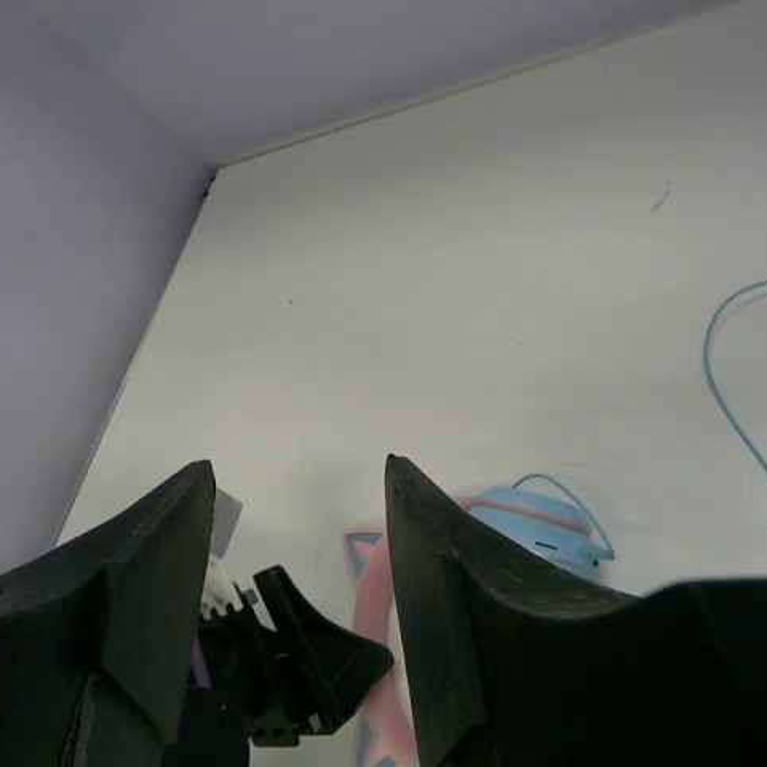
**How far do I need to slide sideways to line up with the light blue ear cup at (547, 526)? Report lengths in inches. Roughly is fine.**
Roughly 5 inches to the right.

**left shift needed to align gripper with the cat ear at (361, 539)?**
No.

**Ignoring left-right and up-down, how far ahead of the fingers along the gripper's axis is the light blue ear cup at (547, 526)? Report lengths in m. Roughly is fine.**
0.08 metres forward.

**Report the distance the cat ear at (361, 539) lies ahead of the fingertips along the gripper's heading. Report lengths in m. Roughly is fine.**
Roughly 0.15 metres.

